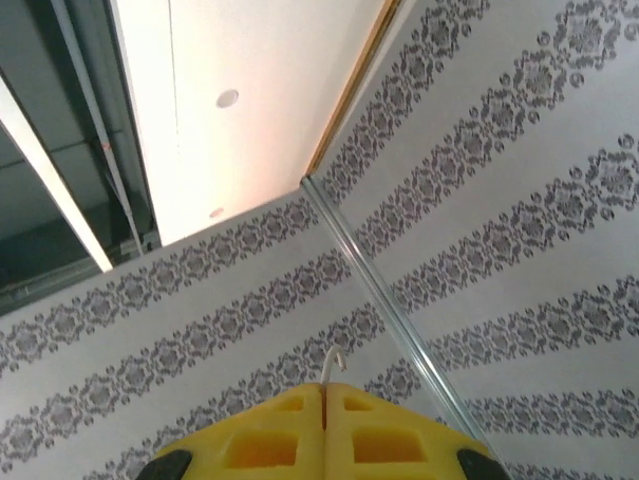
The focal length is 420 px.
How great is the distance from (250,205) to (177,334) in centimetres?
316.4

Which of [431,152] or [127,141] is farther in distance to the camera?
[127,141]

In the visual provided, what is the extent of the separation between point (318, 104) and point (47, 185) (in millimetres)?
1782

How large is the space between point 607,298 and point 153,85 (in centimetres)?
202.1

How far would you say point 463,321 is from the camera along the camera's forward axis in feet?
2.372

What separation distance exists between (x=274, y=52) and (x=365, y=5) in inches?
23.53

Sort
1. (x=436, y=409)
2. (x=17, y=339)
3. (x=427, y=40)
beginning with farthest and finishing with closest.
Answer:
1. (x=436, y=409)
2. (x=17, y=339)
3. (x=427, y=40)

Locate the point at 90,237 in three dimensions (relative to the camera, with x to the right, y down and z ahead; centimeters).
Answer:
(-154.7, -1.7, 278.7)

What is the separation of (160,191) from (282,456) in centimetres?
298.0

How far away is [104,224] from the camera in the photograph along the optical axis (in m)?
3.813

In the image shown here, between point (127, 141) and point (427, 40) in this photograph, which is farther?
point (127, 141)

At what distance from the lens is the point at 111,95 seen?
2896 millimetres

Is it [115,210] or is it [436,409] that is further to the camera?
[115,210]

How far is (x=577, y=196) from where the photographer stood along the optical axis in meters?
0.472

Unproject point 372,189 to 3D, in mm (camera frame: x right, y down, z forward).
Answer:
(99, -94, 782)

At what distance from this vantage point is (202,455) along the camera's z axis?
0.202ft

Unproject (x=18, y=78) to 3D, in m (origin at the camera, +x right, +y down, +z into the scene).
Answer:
(-1.831, -0.979, 2.520)

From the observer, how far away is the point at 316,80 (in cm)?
271.5

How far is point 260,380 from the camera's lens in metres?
0.759

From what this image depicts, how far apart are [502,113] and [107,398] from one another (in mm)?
730

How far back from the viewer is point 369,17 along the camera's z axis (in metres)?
2.452

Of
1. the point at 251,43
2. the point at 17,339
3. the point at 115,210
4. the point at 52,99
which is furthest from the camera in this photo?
the point at 115,210

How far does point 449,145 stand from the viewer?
23.46 inches
